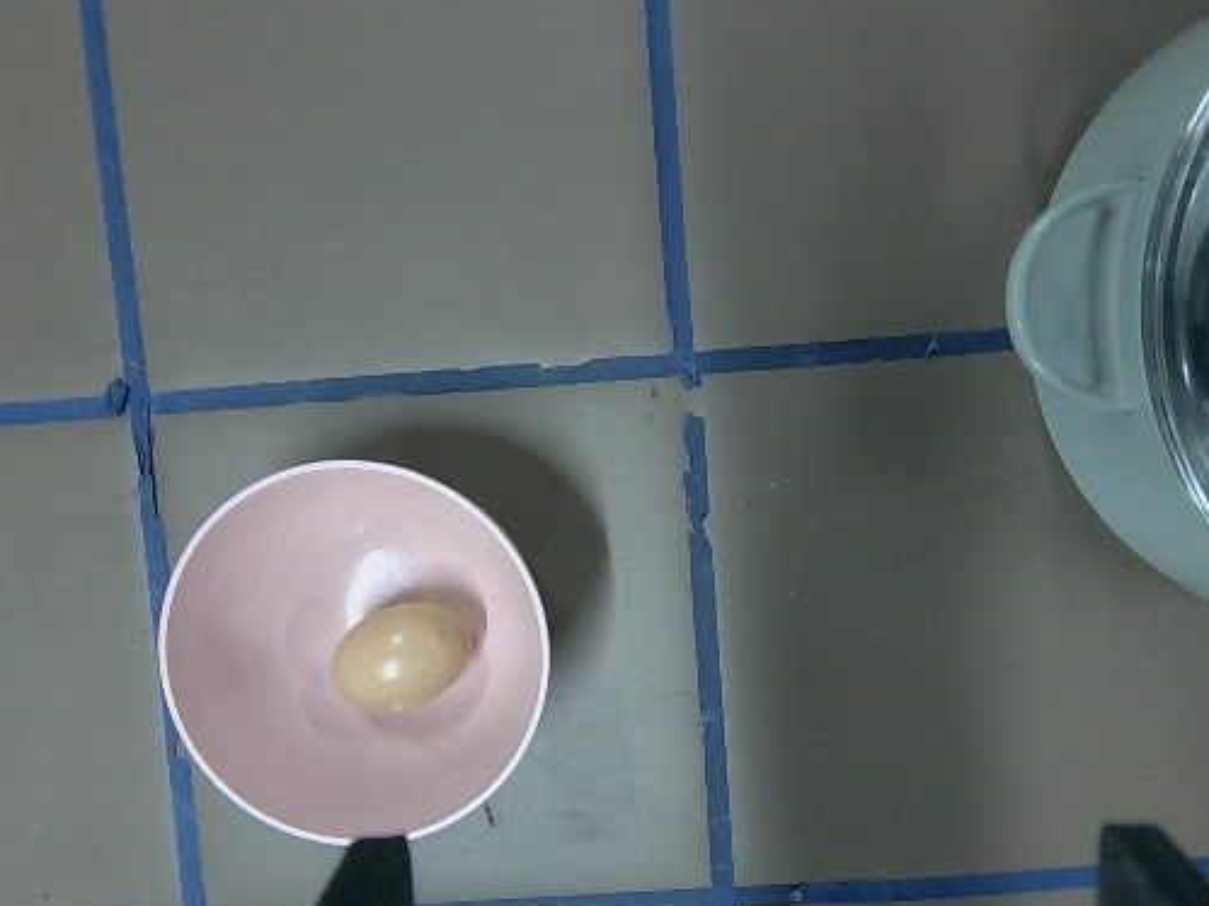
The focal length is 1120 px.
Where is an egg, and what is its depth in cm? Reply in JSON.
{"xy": [403, 655], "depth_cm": 45.5}
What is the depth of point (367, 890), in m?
0.130
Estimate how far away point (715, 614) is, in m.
0.490
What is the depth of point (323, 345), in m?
0.486
